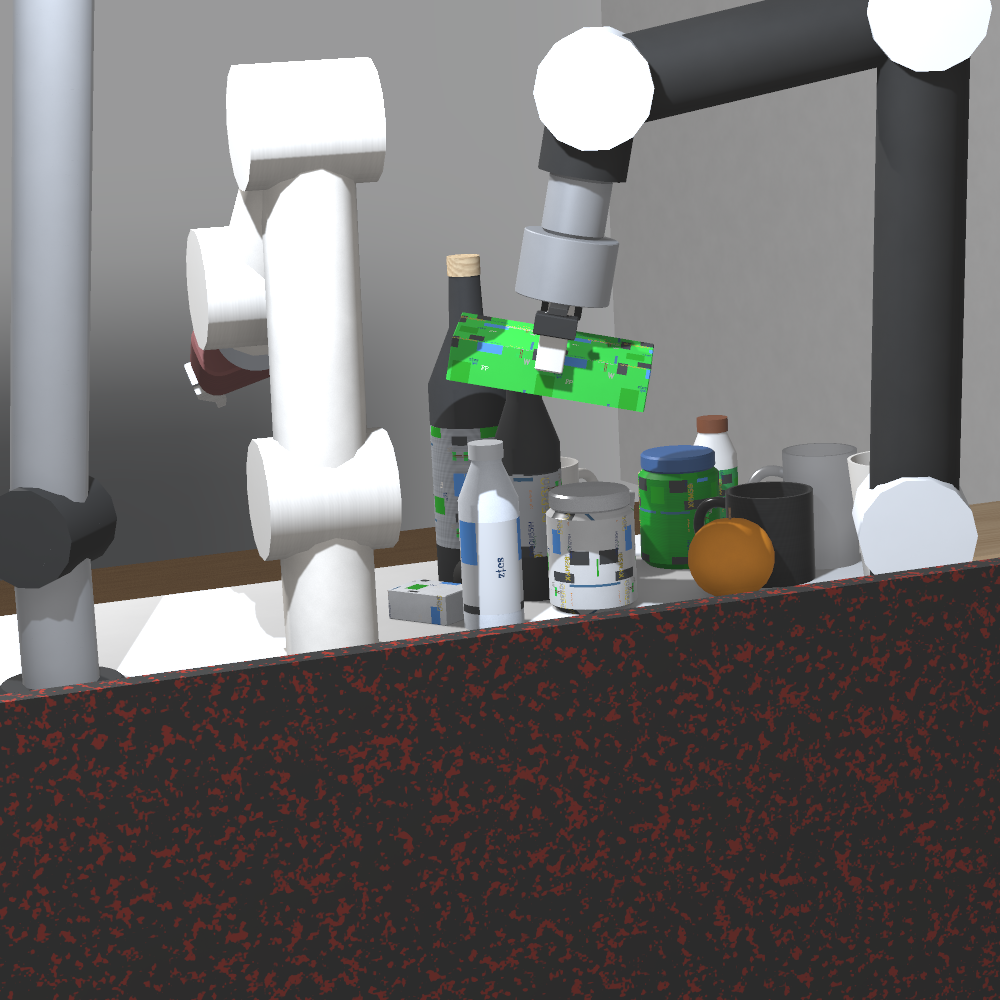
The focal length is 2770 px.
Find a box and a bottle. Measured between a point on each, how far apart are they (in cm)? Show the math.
Box: at (427, 602), depth ≈ 239.3 cm
Bottle: at (490, 541), depth ≈ 234.1 cm
Difference in the image plane ≈ 7.6 cm
Depth difference = 239.3 - 234.1 = 5.2 cm
Distance = √(difference in the image plane² + depth difference²) = √(7.6² + 5.2²) = 9.2 cm
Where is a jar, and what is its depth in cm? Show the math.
Position in the image: (591, 548)
Opposite edges: (547, 550), (634, 546)
Apparent size = √((634 - 547)² + (550 - 546)²) = 87 px
Physical size ≈ 7.5 cm
Distance from the camera = focal length · physical size / apparent size = 2770 · 7.5 / 87 = 238.8 cm
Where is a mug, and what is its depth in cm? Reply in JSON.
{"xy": [779, 522], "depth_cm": 245.4}
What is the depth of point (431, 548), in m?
7.035
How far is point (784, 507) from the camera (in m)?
2.453
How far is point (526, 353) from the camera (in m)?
2.208
